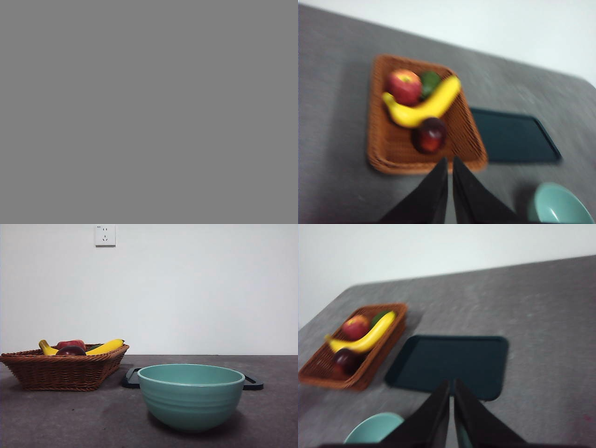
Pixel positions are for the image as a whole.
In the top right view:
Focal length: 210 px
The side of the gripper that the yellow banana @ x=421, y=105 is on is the left.
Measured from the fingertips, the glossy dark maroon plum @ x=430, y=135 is 23.2 cm away.
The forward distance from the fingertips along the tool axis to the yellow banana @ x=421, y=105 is 29.0 cm.
